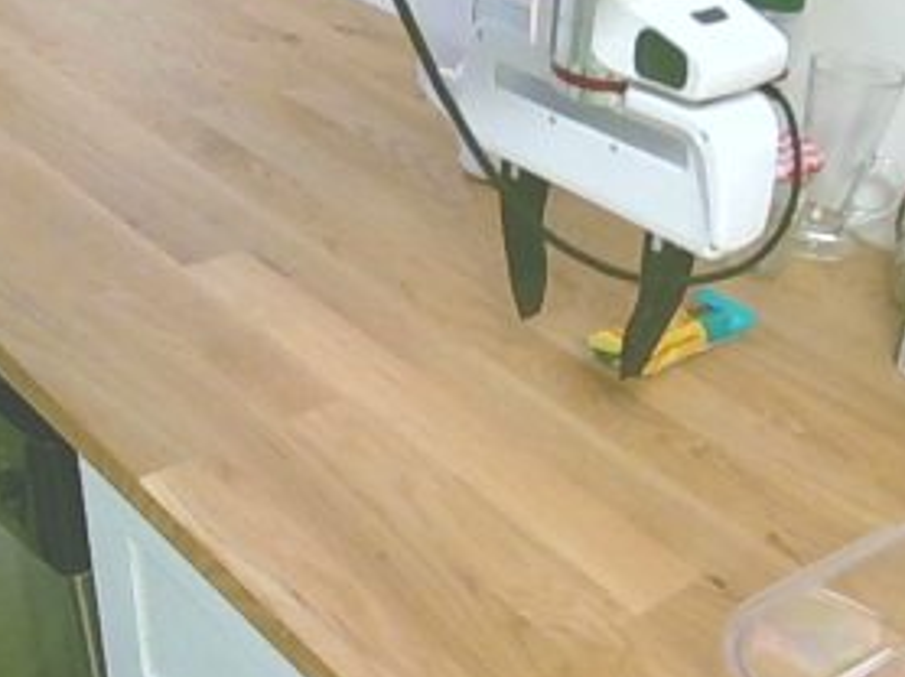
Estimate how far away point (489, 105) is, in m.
0.696
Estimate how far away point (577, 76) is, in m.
0.624
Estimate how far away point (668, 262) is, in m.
0.652
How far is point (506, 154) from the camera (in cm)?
70.2
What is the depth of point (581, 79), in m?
0.621
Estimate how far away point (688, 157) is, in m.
0.607
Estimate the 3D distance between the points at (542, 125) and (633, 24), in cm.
10.3
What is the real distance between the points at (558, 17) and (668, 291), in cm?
15.2
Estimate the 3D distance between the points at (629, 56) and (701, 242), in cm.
9.3
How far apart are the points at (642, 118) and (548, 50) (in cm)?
5.6
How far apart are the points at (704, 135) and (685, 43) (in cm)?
4.1
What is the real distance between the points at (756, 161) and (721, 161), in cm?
2.5
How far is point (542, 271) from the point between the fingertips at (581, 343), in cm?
4.9
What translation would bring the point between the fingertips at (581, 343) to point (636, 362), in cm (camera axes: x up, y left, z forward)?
-1.5, -2.8, -4.0
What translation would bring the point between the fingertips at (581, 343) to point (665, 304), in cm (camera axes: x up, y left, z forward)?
1.4, -4.2, -6.1
